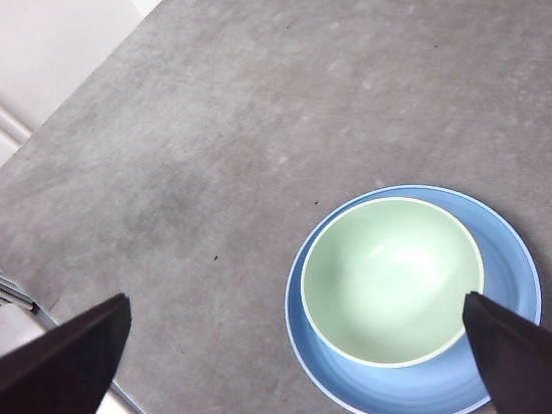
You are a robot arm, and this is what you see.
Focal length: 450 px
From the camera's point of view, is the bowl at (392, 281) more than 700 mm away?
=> no
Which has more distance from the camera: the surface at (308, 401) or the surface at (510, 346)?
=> The surface at (308, 401) is the farther one.
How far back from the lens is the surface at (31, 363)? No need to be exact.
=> 88 mm, roughly.
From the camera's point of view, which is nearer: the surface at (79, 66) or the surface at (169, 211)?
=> Closer: the surface at (169, 211)
